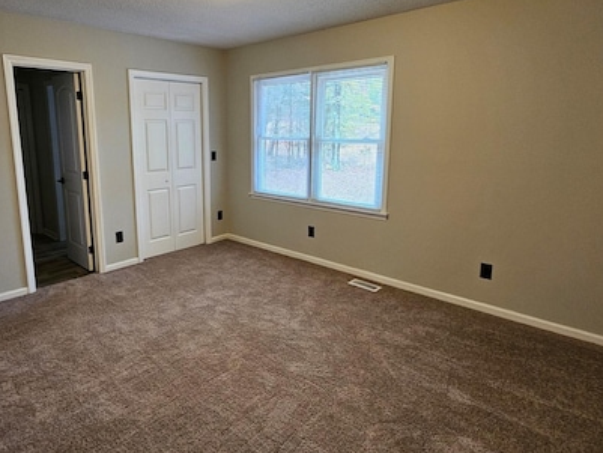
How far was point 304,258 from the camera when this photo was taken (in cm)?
445

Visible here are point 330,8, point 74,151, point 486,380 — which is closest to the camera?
point 486,380

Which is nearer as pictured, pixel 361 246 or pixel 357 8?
pixel 357 8

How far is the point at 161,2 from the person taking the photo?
2719 mm

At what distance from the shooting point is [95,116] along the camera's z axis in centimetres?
353

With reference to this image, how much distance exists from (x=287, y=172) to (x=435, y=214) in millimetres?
1689

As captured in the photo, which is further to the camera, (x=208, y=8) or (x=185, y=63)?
(x=185, y=63)

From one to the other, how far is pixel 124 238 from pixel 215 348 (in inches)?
81.4

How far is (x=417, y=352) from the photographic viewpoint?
2755mm

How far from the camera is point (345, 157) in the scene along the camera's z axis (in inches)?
154

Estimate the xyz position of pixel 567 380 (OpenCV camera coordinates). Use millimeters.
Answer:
(1526, 870, 2547)

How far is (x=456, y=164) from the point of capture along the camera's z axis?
3268mm

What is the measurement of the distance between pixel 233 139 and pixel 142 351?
117 inches

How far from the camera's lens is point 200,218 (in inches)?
191

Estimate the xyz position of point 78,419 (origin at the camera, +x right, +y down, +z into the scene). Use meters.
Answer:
(-1.16, 0.98, 1.97)

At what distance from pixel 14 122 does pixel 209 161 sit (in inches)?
86.3

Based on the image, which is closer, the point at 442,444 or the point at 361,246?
the point at 442,444

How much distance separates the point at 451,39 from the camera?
308 cm

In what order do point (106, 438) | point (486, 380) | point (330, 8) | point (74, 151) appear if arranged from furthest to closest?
point (74, 151)
point (330, 8)
point (486, 380)
point (106, 438)

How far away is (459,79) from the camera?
10.2 feet

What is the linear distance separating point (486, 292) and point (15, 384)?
11.1 ft

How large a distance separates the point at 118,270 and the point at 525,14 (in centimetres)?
421

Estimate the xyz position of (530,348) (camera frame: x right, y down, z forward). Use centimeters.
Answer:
(150, 79, 288)
